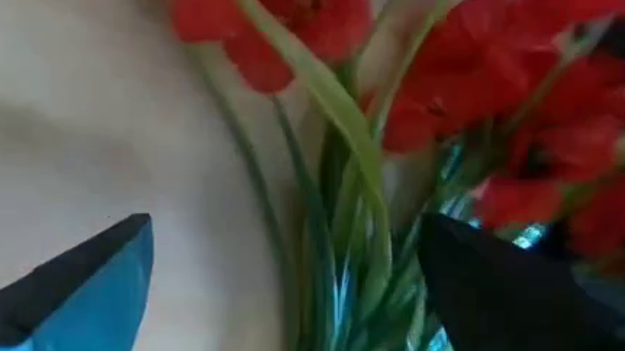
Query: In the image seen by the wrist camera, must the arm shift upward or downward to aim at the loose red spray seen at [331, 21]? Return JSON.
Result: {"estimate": "up"}
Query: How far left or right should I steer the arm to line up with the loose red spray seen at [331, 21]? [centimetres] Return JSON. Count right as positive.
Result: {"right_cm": 0.8}
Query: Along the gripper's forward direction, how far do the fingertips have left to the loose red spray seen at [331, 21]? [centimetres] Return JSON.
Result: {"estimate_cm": 1.1}
